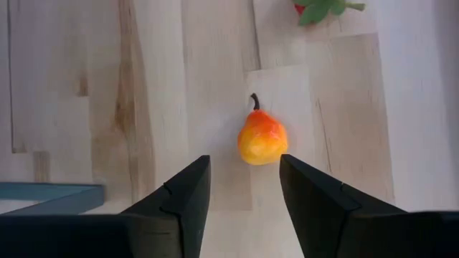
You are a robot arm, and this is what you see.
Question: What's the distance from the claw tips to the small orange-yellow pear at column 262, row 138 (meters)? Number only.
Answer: 0.031

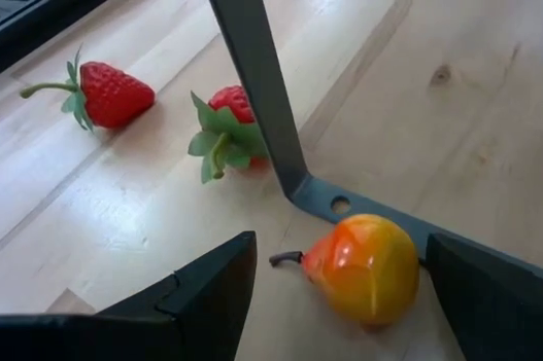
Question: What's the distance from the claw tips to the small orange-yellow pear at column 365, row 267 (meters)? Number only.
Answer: 0.019

